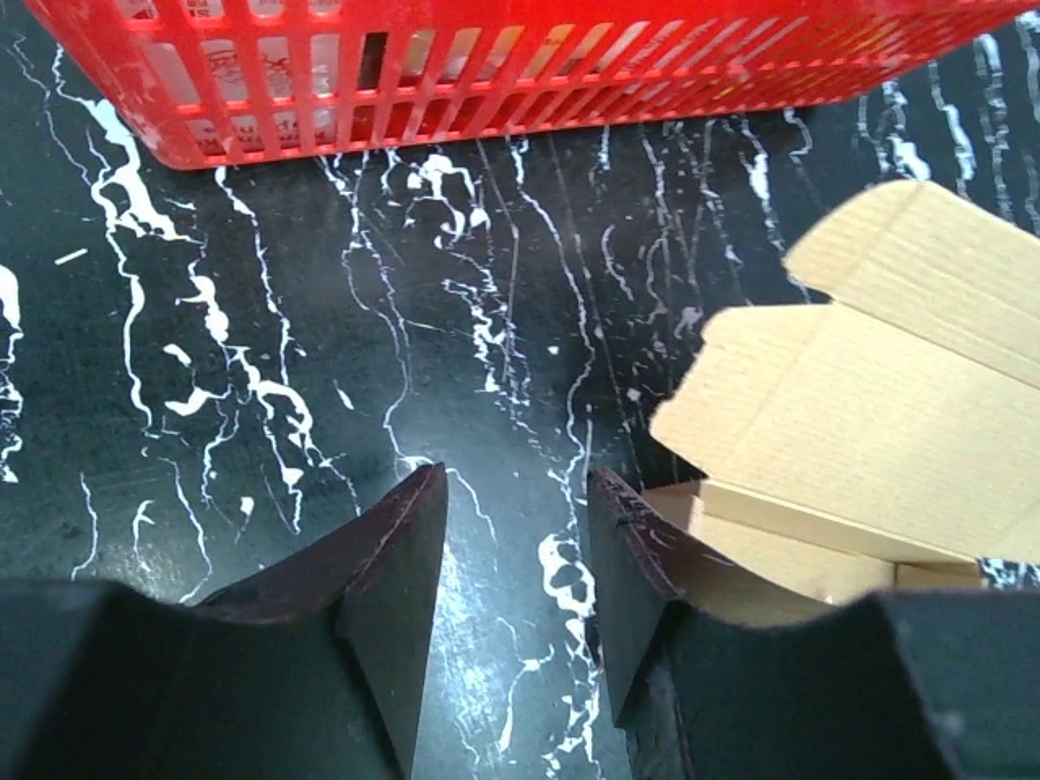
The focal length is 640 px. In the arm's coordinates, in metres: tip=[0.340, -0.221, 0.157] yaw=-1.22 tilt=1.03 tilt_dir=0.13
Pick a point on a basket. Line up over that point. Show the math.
Basket: pixel (221, 82)
Where the gripper would land: (407, 476)
Offset right in the picture ~ -0.076 m
Offset up in the picture ~ 0.121 m
Picture right, in the arm's axes = (cos(yaw), sin(yaw)) = (cos(-1.22), sin(-1.22)) = (0.344, -0.939)
Picture up, in the arm's axes = (-sin(yaw), cos(yaw)) = (0.939, 0.344)
Move = offset right * picture right + offset up * picture up = -0.076 * (0.344, -0.939) + 0.121 * (0.939, 0.344) = (0.087, 0.113) m
Goal = tip + move = (0.340, -0.221) + (0.087, 0.113) = (0.427, -0.108) m
Distance to move = sqrt(0.087**2 + 0.113**2) = 0.143 m
Lined up before moving (within 0.02 m)? 0.143 >= 0.02, so no
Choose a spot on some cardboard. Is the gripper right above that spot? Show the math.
Cardboard: pixel (862, 429)
Where the gripper would land: (407, 476)
Offset right in the picture ~ 0.183 m
Offset up in the picture ~ 0.022 m
Picture right, in the arm's axes = (cos(yaw), sin(yaw)) = (cos(-1.22), sin(-1.22)) = (0.344, -0.939)
Picture up, in the arm's axes = (-sin(yaw), cos(yaw)) = (0.939, 0.344)
Move = offset right * picture right + offset up * picture up = 0.183 * (0.344, -0.939) + 0.022 * (0.939, 0.344) = (0.084, -0.164) m
Goal = tip + move = (0.340, -0.221) + (0.084, -0.164) = (0.424, -0.385) m
Distance to move = sqrt(0.084**2 + (-0.164)**2) = 0.184 m
Lined up (within 0.02 m)? 0.184 >= 0.02, so no
